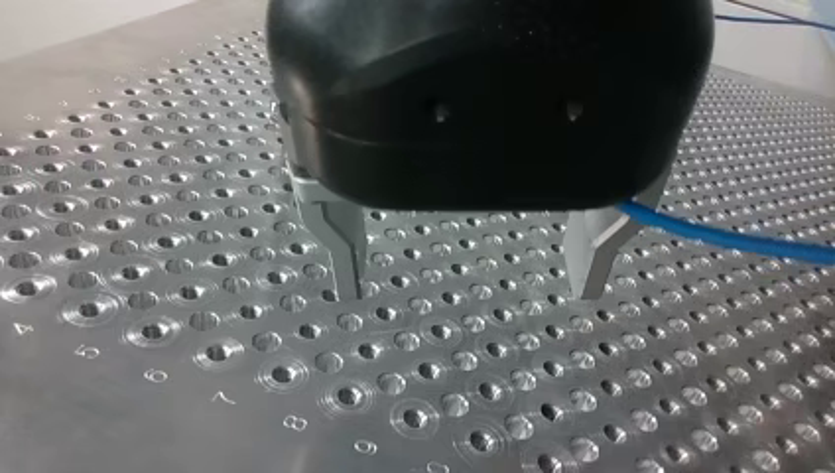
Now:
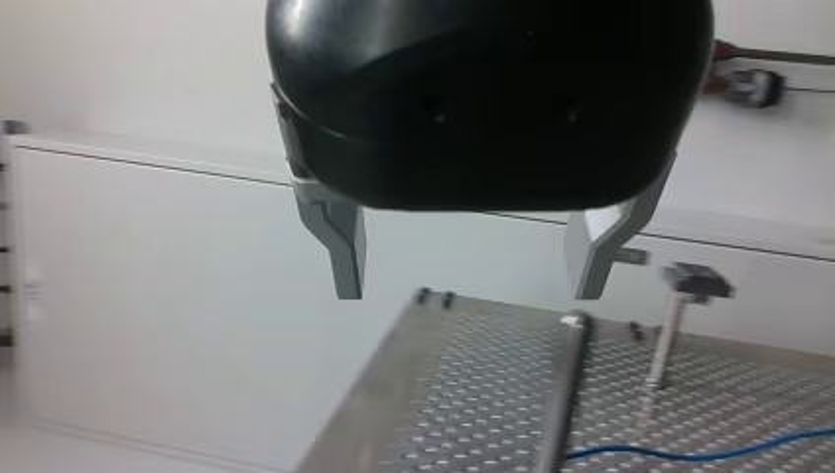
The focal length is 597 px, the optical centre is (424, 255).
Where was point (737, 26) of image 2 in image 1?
out of view
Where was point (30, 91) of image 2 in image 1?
out of view
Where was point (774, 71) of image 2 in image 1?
out of view
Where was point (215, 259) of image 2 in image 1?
out of view
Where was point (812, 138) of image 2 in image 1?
out of view
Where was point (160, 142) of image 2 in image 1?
out of view
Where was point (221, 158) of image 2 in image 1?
out of view
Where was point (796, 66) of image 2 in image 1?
out of view
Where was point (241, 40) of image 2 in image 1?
out of view
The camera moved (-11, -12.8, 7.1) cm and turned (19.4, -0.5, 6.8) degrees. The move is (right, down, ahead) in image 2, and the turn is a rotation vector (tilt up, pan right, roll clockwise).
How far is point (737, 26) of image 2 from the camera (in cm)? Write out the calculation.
In image 1: out of view, so can't triangulate
Depth ≈ 125.4 cm
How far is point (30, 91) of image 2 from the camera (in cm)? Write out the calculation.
In image 1: out of view, so can't triangulate
Depth ≈ 154.3 cm
